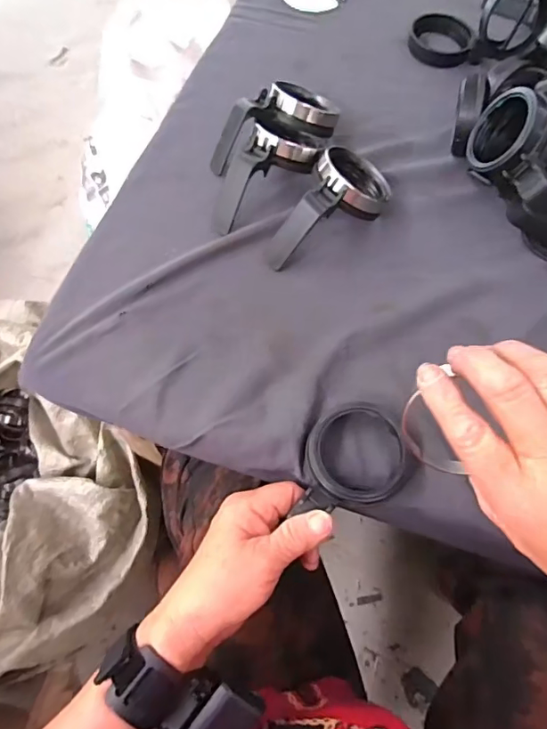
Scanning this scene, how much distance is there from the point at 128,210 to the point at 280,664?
0.41 meters

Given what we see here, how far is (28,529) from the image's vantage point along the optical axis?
56.2 centimetres

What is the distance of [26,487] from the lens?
0.61m

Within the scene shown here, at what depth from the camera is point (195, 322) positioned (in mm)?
409

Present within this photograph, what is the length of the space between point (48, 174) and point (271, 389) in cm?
102.8

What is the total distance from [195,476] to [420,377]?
0.23 m

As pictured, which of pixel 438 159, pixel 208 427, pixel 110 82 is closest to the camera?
pixel 208 427

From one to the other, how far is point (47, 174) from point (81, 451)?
31.31 inches

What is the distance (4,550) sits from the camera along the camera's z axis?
53.9cm

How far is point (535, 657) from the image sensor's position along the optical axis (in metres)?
0.37

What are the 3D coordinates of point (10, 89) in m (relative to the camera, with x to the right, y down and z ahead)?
(-0.673, -0.704, 1.255)

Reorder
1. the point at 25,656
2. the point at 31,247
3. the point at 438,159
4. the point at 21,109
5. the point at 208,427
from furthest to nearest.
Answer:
1. the point at 21,109
2. the point at 31,247
3. the point at 25,656
4. the point at 438,159
5. the point at 208,427

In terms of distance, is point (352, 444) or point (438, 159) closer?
point (352, 444)

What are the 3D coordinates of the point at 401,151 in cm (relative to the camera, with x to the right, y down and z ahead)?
(12.6, -21.1, 48.6)

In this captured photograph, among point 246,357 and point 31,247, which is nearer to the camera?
point 246,357

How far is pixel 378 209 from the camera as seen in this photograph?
1.453 feet

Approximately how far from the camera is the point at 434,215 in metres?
0.46

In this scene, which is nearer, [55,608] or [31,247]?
[55,608]

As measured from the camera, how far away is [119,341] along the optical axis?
0.40m

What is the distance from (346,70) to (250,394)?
389 millimetres

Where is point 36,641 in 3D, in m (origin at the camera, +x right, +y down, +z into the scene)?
(-0.267, 0.312, 0.572)

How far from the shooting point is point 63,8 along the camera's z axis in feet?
4.75

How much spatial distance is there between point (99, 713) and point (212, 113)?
50.7cm
